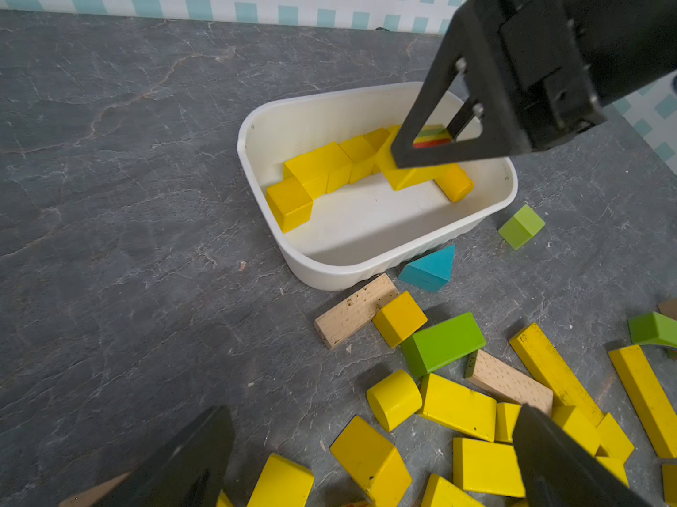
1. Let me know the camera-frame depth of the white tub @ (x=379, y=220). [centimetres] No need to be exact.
30 cm
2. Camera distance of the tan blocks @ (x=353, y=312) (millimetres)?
243 mm
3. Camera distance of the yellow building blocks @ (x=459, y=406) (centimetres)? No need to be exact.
23 cm
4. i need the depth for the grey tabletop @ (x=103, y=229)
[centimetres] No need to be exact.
23 cm
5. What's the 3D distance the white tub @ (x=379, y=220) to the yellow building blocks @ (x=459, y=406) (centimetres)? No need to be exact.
17 cm
